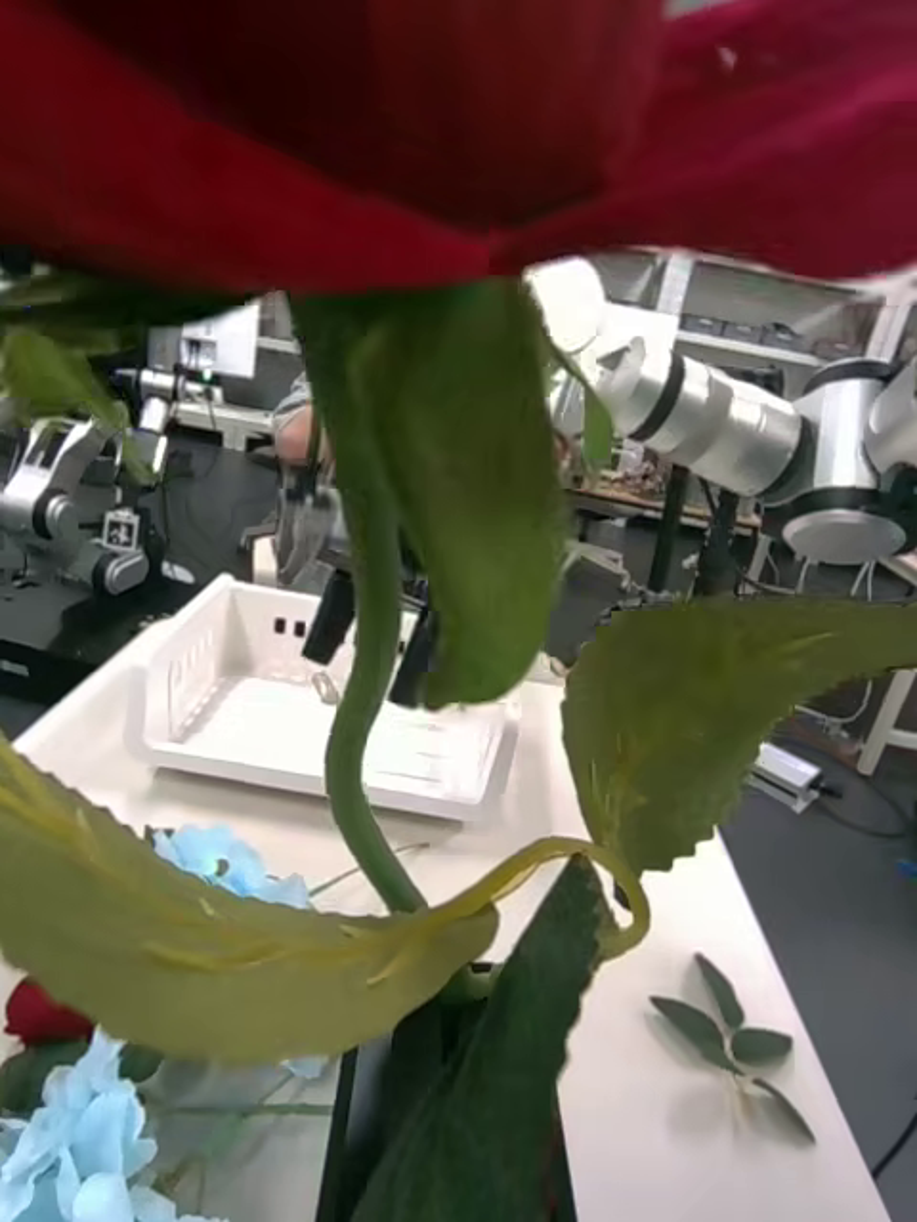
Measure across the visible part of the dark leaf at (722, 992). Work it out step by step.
Actual size ≈ 6.1 cm
Edges: (704, 954), (738, 1025)
Size in pixels = √((738 − 704)² + (1025 − 954)²) = 79 px
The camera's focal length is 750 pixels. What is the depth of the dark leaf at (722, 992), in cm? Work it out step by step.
Distance from the camera = focal length × actual size ÷ size in pixels = 750 × 6.1 ÷ 79 = 57.9 cm
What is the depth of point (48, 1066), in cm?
41.7
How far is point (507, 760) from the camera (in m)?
0.725
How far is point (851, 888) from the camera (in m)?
1.984
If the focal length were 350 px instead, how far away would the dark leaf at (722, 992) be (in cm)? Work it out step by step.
Distance from the camera = focal length × actual size ÷ size in pixels = 350 × 6.1 ÷ 79 = 27.0 cm
